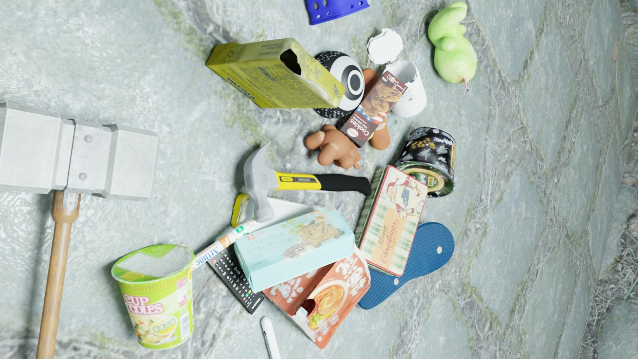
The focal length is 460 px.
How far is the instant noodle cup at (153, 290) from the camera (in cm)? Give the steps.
Edges: (154, 245), (153, 349)
Actual size ≈ 13.3 cm
Size in pixels = sqrt((154 - 153)^2 + (349 - 245)^2) = 104 px
Depth = focal length * actual size / size in pixels = 460 * 13.3 / 104 = 58.8 cm
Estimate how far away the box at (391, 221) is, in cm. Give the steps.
Edges: (403, 171), (374, 269)
Actual size ≈ 20.7 cm
Size in pixels = sqrt((403 - 374)^2 + (269 - 171)^2) = 102 px
Depth = focal length * actual size / size in pixels = 460 * 20.7 / 102 = 93.4 cm
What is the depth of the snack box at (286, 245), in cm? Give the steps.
Edges: (241, 267), (348, 226)
Actual size ≈ 17.7 cm
Size in pixels = sqrt((348 - 241)^2 + (267 - 226)^2) = 115 px
Depth = focal length * actual size / size in pixels = 460 * 17.7 / 115 = 70.8 cm
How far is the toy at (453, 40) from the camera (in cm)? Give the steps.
Edges: (451, 3), (467, 90)
Actual size ≈ 20.6 cm
Size in pixels = sqrt((467 - 451)^2 + (90 - 3)^2) = 88 px
Depth = focal length * actual size / size in pixels = 460 * 20.6 / 88 = 107.7 cm
